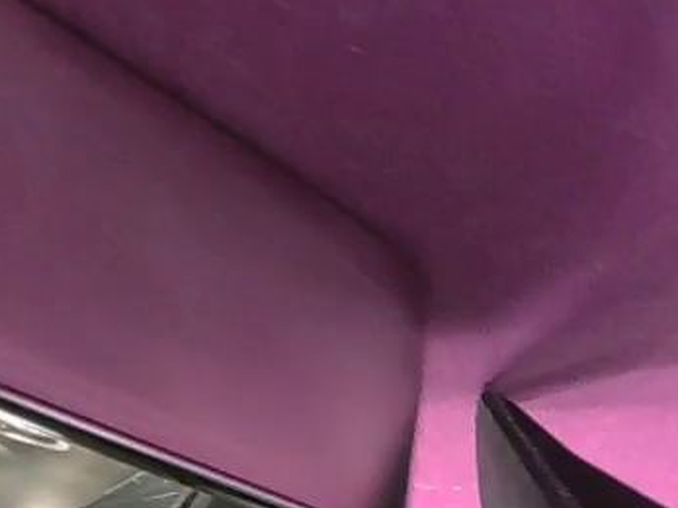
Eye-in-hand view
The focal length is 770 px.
is the tray wall at x=36, y=229 nearer to camera compared to point x=360, y=358
Answer yes or no.
Answer: Yes.
is point x=452, y=262 nearer to camera compared to the cloth at x=622, y=73
Answer yes or no.
Answer: No.
How far from the camera would you say point x=419, y=69 is? I need it in millimeters.
Answer: 87
